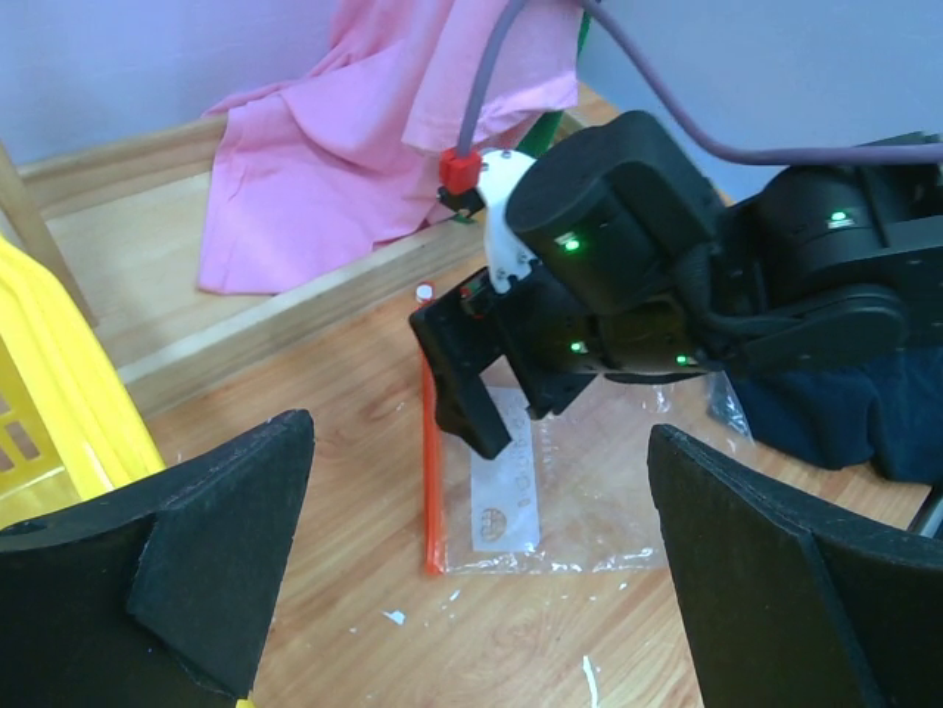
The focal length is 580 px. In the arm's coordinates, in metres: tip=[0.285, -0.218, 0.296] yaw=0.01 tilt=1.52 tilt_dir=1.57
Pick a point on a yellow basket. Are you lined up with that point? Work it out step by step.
Yellow basket: at (77, 443)
Going straight down, the gripper lands at: (403, 643)
Offset right in the image ≈ -0.115 m
Offset up in the image ≈ 0.005 m
Image right, in the arm's axes = (cos(yaw), sin(yaw)) = (cos(0.01), sin(0.01)) = (1.000, 0.010)
Image up, in the arm's axes = (-sin(yaw), cos(yaw)) = (-0.010, 1.000)
Move = offset right × image right + offset up × image up = -0.115 × (1.000, 0.010) + 0.005 × (-0.010, 1.000) = (-0.115, 0.004) m
Target = tip + move = (0.285, -0.218) + (-0.115, 0.004) = (0.170, -0.214) m
Length of the move = √((-0.115)² + 0.004²) = 0.115 m
Lined up (within 0.02 m)? 0.115 ≥ 0.02, so no
